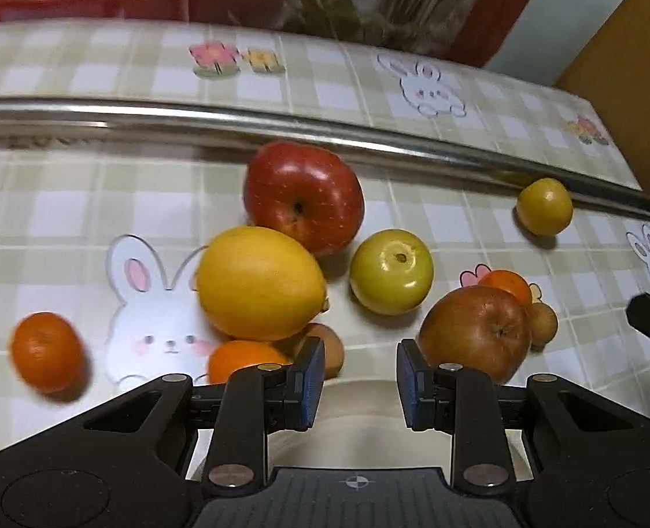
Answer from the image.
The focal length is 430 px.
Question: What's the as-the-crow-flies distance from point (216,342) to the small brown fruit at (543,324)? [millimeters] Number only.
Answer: 204

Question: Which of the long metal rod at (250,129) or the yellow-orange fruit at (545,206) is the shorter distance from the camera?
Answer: long metal rod

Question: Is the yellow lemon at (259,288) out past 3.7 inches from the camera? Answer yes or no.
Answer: yes

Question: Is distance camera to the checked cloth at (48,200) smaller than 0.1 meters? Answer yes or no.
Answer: no

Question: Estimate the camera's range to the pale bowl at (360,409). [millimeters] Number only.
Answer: 204

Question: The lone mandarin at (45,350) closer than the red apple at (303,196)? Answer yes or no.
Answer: yes

